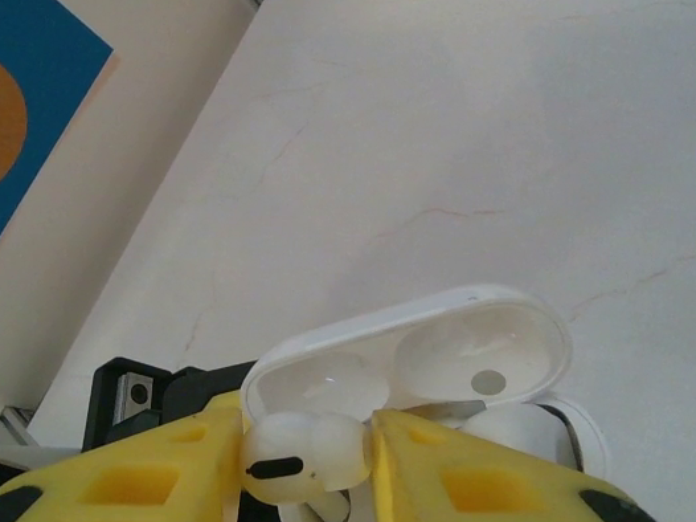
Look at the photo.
### Reading across the image the way English is read, which one comes later, the earbud @ column 301, row 456 or the lid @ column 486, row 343?
the lid

### Which is horizontally closer to the image's right edge, the earbud @ column 301, row 456 or the lid?
the lid

### Which of the earbud @ column 301, row 456 or the lid has the larger y coordinate if y increases upward in the image?
the lid

